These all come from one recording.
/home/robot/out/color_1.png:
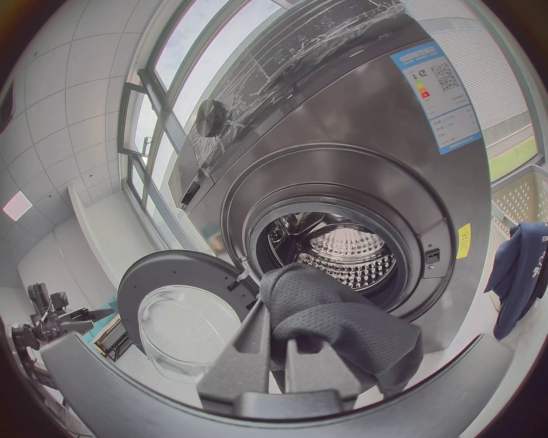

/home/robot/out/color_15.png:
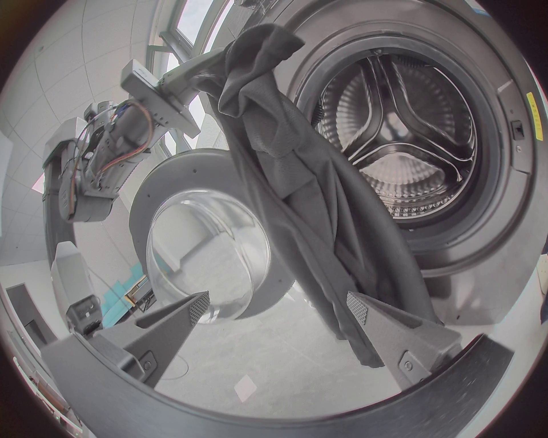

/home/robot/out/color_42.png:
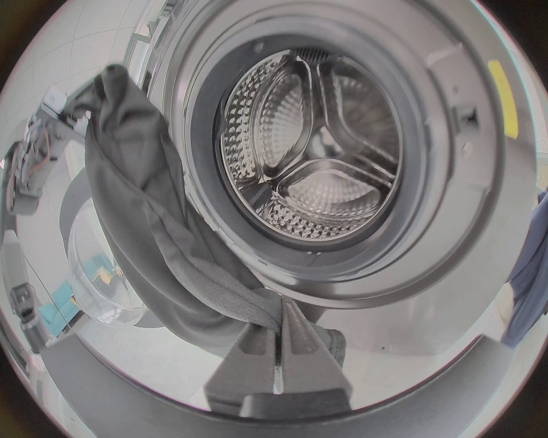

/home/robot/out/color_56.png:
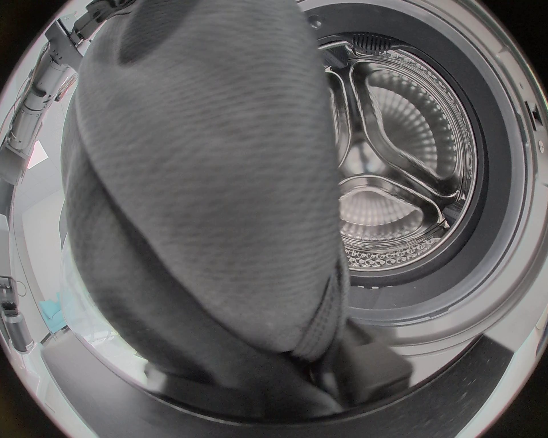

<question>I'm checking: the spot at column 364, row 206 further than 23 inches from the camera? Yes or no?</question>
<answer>no</answer>
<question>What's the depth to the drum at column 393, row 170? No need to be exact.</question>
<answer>11 inches from the camera.</answer>
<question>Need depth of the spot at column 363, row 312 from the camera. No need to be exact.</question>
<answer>5 inches from the camera.</answer>
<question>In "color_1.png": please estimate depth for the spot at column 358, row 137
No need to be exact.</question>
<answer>It's roughly 5 inches from the lens.</answer>
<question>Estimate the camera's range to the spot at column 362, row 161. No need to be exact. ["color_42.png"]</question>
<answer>Estimated at 13 inches.</answer>
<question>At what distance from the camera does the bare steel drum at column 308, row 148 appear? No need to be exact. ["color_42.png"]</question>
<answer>Close to 15 inches.</answer>
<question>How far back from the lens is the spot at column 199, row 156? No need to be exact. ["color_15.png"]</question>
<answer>The spot at column 199, row 156 sits about 10 inches away.</answer>
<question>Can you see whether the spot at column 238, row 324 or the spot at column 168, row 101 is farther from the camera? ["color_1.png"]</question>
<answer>Farther: the spot at column 168, row 101</answer>
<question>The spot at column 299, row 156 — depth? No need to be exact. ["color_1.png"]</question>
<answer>Approximately 7 inches.</answer>
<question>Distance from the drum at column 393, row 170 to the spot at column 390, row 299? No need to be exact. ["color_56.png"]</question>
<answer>About 11 inches, straight-line.</answer>
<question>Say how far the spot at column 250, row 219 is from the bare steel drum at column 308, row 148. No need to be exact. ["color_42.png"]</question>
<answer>That's roughly 10 inches.</answer>
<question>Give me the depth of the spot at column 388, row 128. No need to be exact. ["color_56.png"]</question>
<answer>10 inches, roughly.</answer>
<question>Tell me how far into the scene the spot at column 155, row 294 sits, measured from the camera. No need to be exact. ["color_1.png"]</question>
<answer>Looks like 11 inches.</answer>
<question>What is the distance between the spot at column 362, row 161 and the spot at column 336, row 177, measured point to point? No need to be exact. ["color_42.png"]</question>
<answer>approx 3 inches</answer>
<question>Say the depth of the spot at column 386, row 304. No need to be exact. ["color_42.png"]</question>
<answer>Depth: 6 inches.</answer>
